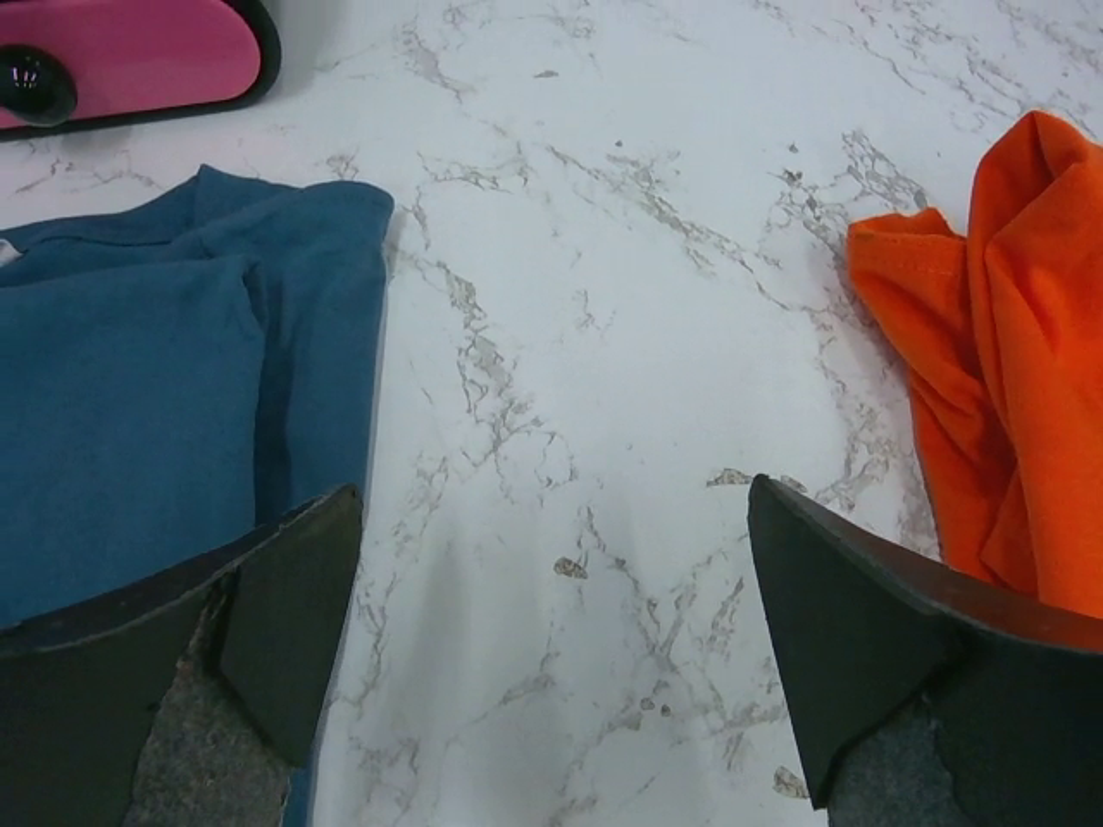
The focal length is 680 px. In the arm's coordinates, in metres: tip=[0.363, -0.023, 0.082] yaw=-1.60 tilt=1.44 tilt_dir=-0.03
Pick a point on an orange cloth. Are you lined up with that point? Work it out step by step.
Orange cloth: pixel (990, 314)
Going straight down, the gripper lands at: (559, 597)
Error right in the image ≈ 0.136 m
Error up in the image ≈ 0.075 m
Image right, in the arm's axes = (cos(yaw), sin(yaw)) = (cos(-1.60), sin(-1.60)) = (-0.029, -1.000)
Image up, in the arm's axes = (-sin(yaw), cos(yaw)) = (1.000, -0.029)
Move = error right × image right + error up × image up = 0.136 × (-0.029, -1.000) + 0.075 × (1.000, -0.029) = (0.071, -0.138) m
Goal = tip + move = (0.363, -0.023) + (0.071, -0.138) = (0.434, -0.161) m
Length of the move = √(0.071² + (-0.138)²) = 0.155 m
Lined up (within 0.02 m)? 0.155 ≥ 0.02, so no
